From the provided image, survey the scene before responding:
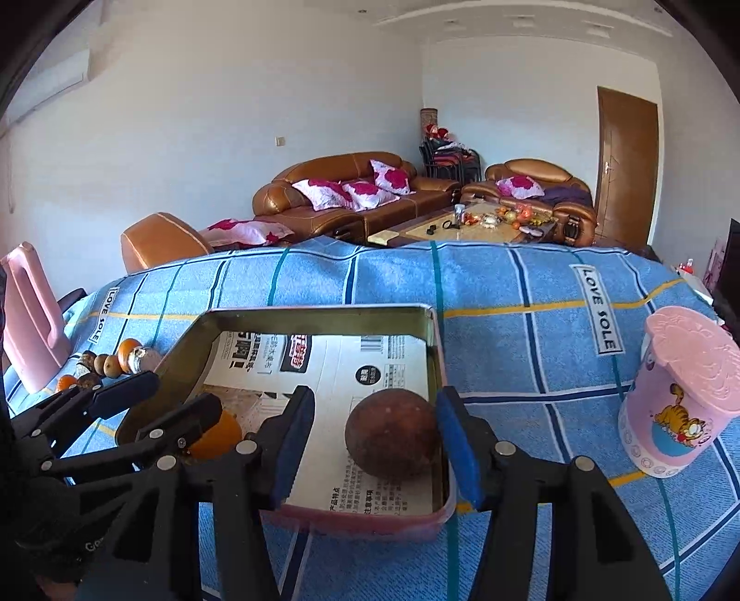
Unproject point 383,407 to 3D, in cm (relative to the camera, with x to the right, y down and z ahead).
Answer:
(0.5, 4.3, 13.1)

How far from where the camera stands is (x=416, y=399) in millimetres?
137

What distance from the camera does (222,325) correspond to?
238mm

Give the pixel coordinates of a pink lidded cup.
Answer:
[680,393]

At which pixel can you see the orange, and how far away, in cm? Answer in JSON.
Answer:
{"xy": [222, 432], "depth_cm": 14.5}

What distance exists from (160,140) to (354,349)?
2.43 m

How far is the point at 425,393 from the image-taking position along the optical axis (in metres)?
0.20

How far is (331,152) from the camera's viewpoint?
8.751ft

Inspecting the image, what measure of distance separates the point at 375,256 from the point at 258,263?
126mm

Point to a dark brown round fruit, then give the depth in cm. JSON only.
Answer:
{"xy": [392, 432], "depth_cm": 12.3}

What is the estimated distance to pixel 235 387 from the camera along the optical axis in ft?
0.69

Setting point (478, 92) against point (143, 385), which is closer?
point (143, 385)

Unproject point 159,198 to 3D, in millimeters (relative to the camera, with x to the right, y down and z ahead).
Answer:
(-1650, -933, 1594)

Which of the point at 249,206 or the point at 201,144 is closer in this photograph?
the point at 201,144

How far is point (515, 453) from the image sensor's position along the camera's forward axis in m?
0.07

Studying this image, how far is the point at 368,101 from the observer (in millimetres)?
2719

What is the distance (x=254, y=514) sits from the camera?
53mm

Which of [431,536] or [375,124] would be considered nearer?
[431,536]

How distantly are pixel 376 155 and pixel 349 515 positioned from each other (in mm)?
3352

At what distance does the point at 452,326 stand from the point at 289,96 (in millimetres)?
2939
